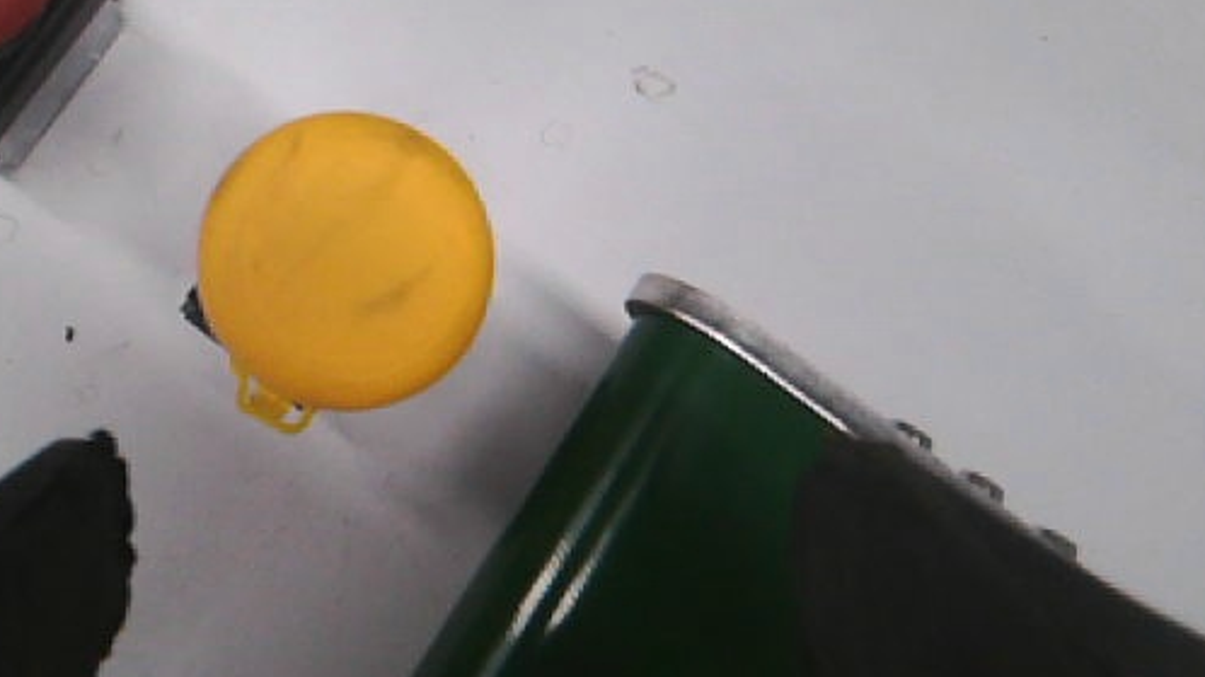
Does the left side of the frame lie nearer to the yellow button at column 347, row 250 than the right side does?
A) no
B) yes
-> B
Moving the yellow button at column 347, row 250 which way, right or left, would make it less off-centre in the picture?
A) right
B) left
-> A
